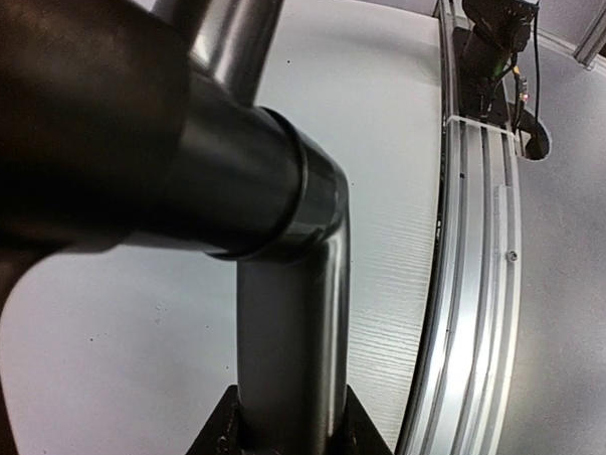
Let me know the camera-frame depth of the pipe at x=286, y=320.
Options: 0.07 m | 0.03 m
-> 0.07 m
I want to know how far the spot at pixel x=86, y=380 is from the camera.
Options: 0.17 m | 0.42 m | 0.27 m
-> 0.27 m
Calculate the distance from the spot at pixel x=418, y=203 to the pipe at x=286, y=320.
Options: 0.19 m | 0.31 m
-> 0.31 m
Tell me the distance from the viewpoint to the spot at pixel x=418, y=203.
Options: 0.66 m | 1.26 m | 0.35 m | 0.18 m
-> 0.35 m
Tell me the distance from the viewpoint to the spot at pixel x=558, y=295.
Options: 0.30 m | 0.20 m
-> 0.30 m
